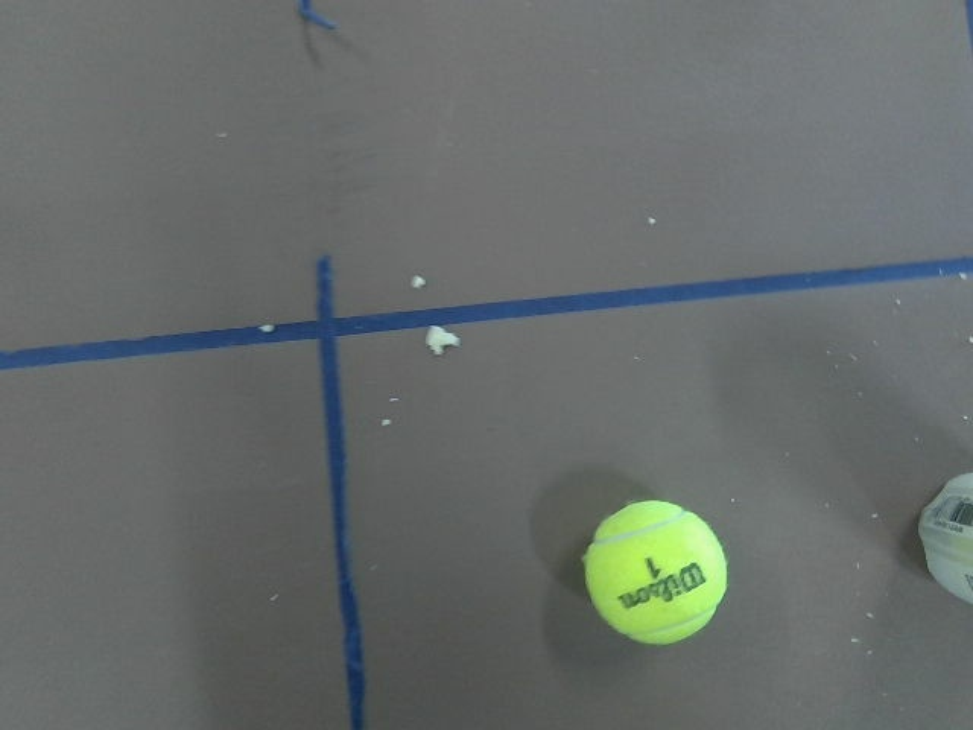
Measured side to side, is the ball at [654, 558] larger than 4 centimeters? yes
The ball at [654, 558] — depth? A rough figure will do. roughly 12 inches
